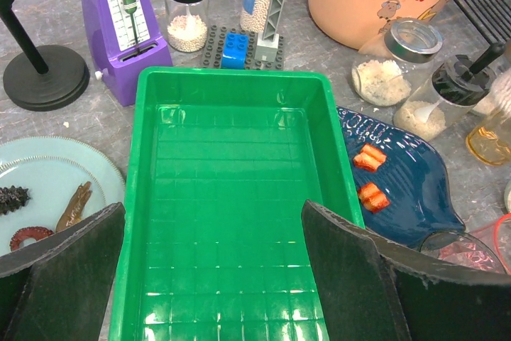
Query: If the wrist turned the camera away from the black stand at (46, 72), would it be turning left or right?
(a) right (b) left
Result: (a) right
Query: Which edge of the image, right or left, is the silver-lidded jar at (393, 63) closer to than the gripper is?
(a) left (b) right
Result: (b) right
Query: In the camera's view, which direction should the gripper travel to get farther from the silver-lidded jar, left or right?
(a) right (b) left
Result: (b) left
